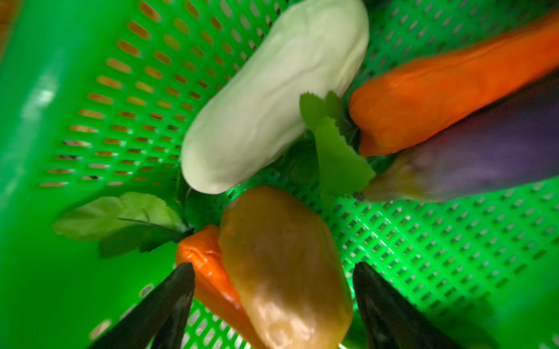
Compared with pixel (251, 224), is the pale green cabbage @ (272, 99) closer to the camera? yes
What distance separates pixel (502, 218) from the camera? 11.0 centimetres
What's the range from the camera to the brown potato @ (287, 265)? 9.3 centimetres
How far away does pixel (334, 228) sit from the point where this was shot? 13.0 centimetres
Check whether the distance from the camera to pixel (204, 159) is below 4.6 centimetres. no
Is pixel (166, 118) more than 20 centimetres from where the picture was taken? no
